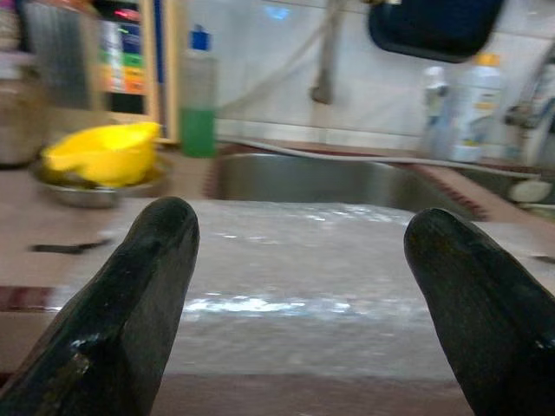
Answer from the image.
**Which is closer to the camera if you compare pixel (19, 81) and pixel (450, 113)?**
pixel (19, 81)

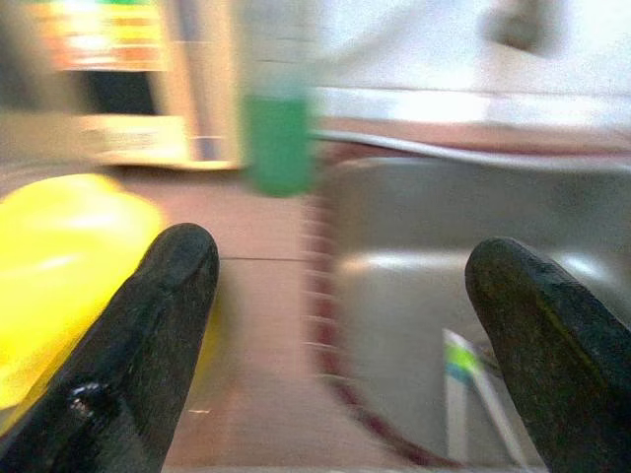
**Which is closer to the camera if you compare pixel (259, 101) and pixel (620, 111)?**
pixel (259, 101)

